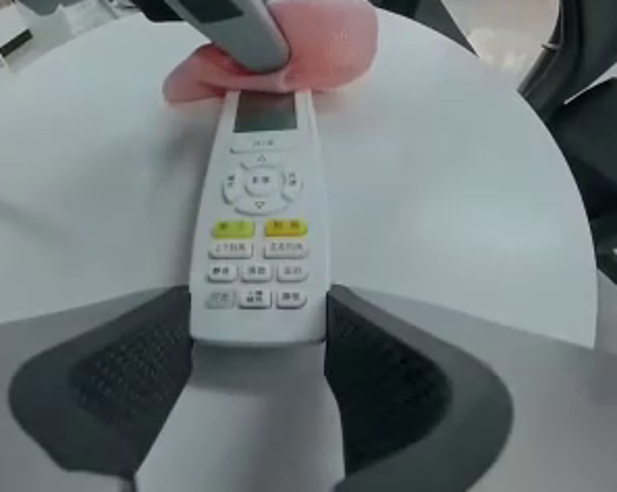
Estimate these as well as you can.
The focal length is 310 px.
| 3D distance between pixel x=252, y=370 and pixel x=258, y=181 | 0.076 m. |
| pixel x=200, y=393 to pixel x=516, y=152 straight line | 0.205 m. |
| distance from camera to pixel x=258, y=181 | 0.130 m. |
| pixel x=458, y=287–pixel x=451, y=19 distance | 0.874 m. |
| depth at pixel x=200, y=393 | 0.119 m. |
